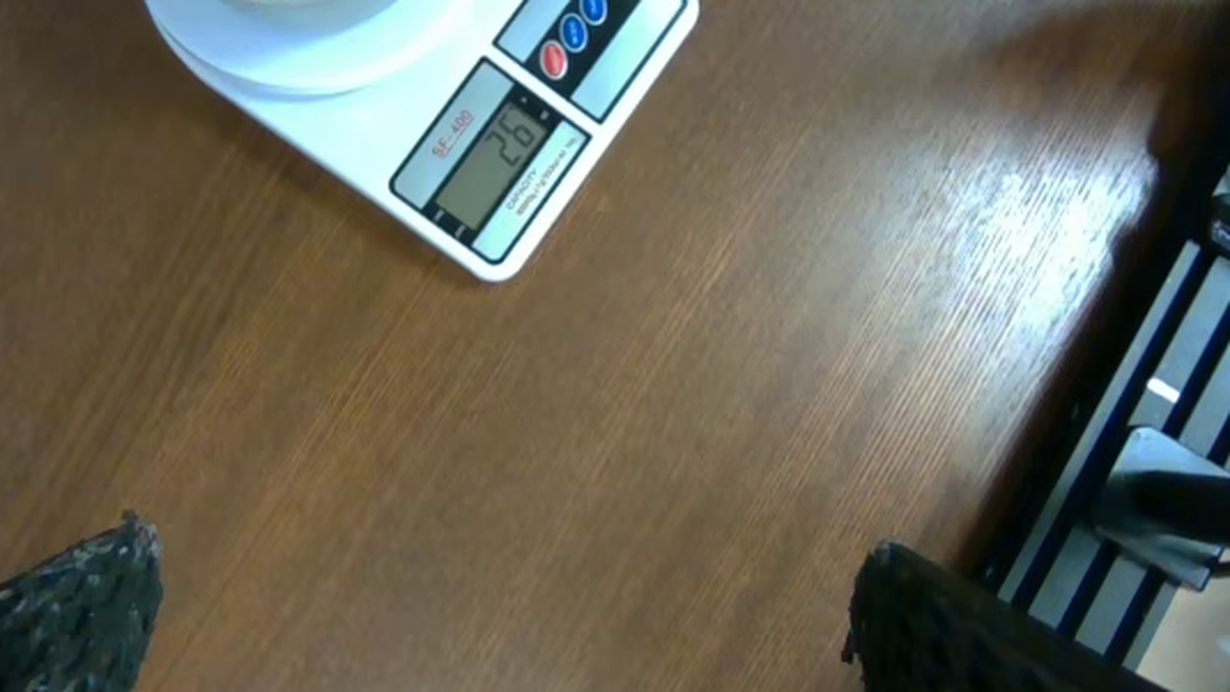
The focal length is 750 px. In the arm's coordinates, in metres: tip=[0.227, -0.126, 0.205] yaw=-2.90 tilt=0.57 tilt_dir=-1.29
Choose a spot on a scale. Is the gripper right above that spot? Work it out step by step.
Scale: at (458, 97)
Spot straight below the gripper: (527, 456)
Error right in the image ≈ -0.029 m
Error up in the image ≈ 0.144 m
Image right, in the arm's axes = (cos(yaw), sin(yaw)) = (cos(-2.90), sin(-2.90)) = (-0.971, -0.239)
Image up, in the arm's axes = (-sin(yaw), cos(yaw)) = (0.239, -0.971)
Move = error right · image right + error up · image up = -0.029 · (-0.971, -0.239) + 0.144 · (0.239, -0.971) = (0.063, -0.133) m
New position = tip + move = (0.227, -0.126) + (0.063, -0.133) = (0.290, -0.259) m
Length of the move = √(0.063² + (-0.133)²) = 0.147 m
Lined up (within 0.02 m)? 0.147 ≥ 0.02, so no
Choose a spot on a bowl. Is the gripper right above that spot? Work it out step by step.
Bowl: at (329, 10)
Spot straight below the gripper: (527, 456)
Error right in the image ≈ -0.069 m
Error up in the image ≈ 0.155 m
Image right, in the arm's axes = (cos(yaw), sin(yaw)) = (cos(-2.90), sin(-2.90)) = (-0.971, -0.239)
Image up, in the arm's axes = (-sin(yaw), cos(yaw)) = (0.239, -0.971)
Move = error right · image right + error up · image up = -0.069 · (-0.971, -0.239) + 0.155 · (0.239, -0.971) = (0.104, -0.134) m
New position = tip + move = (0.227, -0.126) + (0.104, -0.134) = (0.331, -0.260) m
Length of the move = √(0.104² + (-0.134)²) = 0.170 m
Lined up (within 0.02 m)? 0.170 ≥ 0.02, so no
